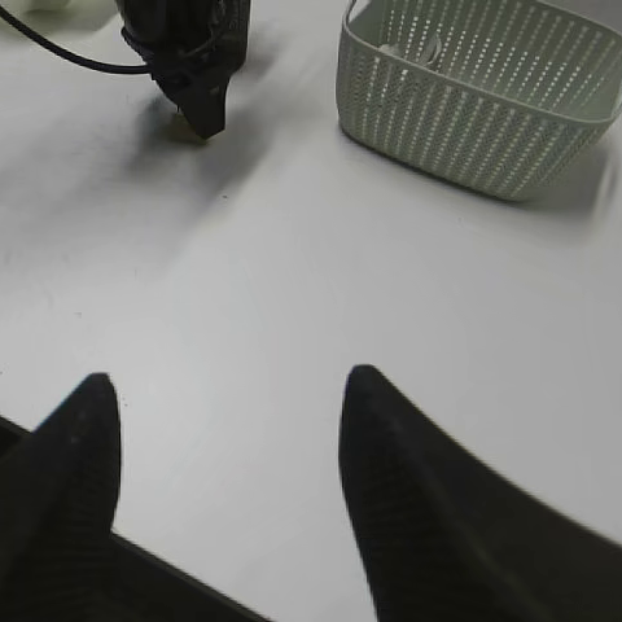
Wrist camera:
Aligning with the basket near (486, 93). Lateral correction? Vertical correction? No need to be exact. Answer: Right 174 millimeters / up 14 millimeters
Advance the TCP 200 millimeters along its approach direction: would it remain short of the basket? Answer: Yep
